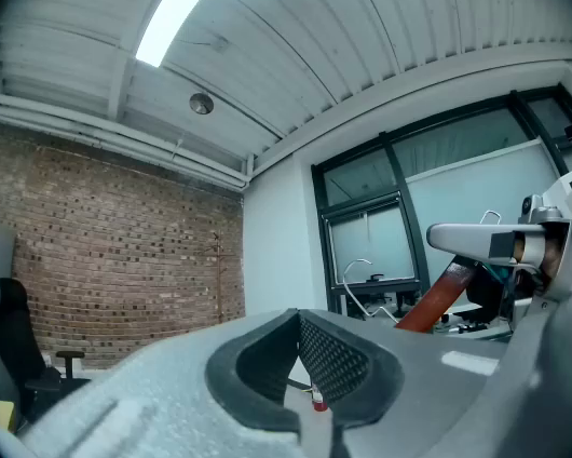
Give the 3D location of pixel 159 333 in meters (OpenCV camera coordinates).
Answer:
(-1.249, 1.003, 1.199)

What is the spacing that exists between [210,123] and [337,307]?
2.401 m

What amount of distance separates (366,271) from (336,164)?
125.2cm

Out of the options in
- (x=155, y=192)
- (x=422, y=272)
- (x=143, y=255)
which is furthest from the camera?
(x=155, y=192)

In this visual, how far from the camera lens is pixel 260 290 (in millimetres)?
1831

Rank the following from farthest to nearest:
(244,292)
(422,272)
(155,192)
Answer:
1. (244,292)
2. (155,192)
3. (422,272)

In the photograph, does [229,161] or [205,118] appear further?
[229,161]

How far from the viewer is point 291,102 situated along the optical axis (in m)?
1.354

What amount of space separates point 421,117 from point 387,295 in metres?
1.723

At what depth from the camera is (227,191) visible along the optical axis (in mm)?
2216

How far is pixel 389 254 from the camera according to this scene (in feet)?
4.233

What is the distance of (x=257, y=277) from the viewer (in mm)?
1905

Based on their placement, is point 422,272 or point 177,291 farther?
point 177,291

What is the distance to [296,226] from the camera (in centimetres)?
162.8

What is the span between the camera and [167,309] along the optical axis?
1.337 metres

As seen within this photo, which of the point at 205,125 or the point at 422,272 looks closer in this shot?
the point at 422,272

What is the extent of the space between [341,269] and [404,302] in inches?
26.19

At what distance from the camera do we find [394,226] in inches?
50.81

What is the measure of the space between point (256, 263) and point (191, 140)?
5.557 ft

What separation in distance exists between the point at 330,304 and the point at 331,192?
123.5cm

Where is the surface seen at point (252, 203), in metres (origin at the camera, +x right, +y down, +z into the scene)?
(-0.476, -0.356, 2.243)

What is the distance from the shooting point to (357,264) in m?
1.471

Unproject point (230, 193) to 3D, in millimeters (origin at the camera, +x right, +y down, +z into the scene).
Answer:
(-796, -504, 2254)
